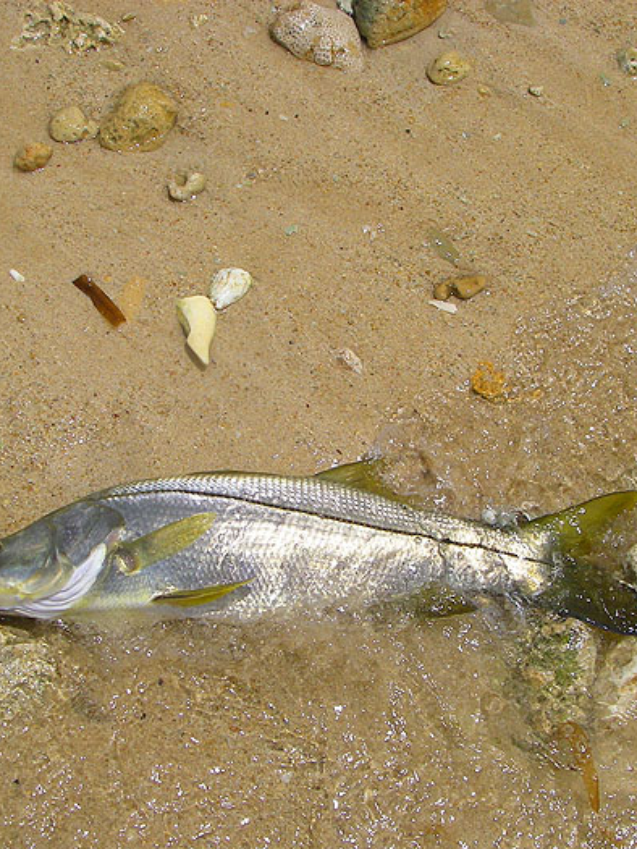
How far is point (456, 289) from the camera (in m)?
1.46
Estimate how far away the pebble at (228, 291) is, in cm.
143.5
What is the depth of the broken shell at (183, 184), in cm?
157.1
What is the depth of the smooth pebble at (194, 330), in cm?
149.2
